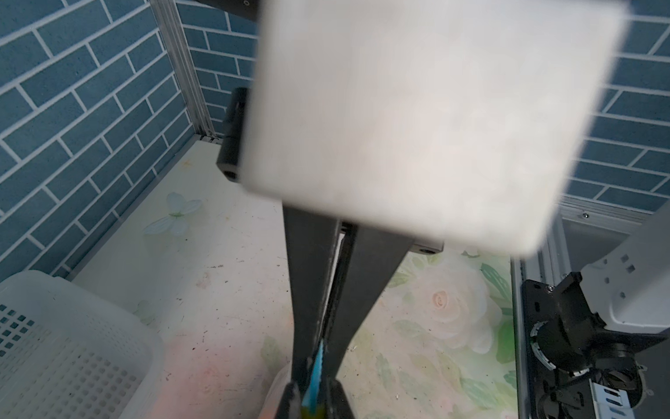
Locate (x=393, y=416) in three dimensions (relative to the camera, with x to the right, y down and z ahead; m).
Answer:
(0.075, 0.254, 0.385)

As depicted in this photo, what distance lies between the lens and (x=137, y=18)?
52.9cm

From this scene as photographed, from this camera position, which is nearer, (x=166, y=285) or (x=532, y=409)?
(x=532, y=409)

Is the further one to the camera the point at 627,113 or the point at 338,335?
the point at 627,113

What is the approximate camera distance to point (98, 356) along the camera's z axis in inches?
15.64

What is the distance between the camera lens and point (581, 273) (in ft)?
1.136

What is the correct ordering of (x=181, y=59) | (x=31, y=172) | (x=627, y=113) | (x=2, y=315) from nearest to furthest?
(x=2, y=315), (x=31, y=172), (x=627, y=113), (x=181, y=59)

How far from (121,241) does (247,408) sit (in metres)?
0.373

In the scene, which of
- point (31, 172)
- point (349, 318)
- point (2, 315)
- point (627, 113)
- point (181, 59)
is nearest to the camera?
point (349, 318)

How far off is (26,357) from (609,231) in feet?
3.237

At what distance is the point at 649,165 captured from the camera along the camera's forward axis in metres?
0.552

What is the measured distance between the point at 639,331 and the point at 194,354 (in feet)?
1.699

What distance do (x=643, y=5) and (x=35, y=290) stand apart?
86.9 cm

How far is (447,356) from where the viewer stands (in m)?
0.436

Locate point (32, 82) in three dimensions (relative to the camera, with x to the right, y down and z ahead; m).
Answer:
(-0.428, -0.169, 0.390)

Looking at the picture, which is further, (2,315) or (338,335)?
(2,315)

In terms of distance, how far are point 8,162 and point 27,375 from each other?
28.2 cm

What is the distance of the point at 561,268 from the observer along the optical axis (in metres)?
0.538

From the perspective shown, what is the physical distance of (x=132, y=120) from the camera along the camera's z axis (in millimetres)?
559

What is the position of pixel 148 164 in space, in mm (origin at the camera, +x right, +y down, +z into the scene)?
(-413, -91, 622)

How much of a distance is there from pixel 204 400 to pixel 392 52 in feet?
1.531

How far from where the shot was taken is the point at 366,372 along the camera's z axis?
414 millimetres

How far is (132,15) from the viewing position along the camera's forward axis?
52.0cm
